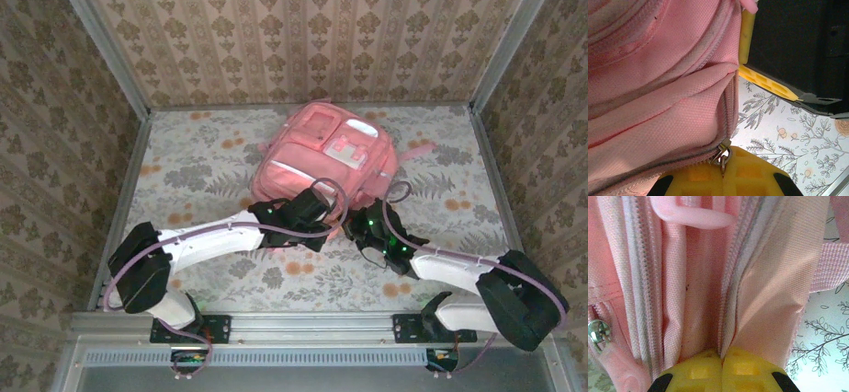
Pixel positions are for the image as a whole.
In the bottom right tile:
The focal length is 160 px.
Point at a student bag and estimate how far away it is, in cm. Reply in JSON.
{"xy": [767, 290], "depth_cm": 8.4}
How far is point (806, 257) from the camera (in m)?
0.081
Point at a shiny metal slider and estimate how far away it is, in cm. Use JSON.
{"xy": [598, 332], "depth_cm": 8.9}
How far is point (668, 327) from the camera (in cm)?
7.5
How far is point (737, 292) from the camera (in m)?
0.074
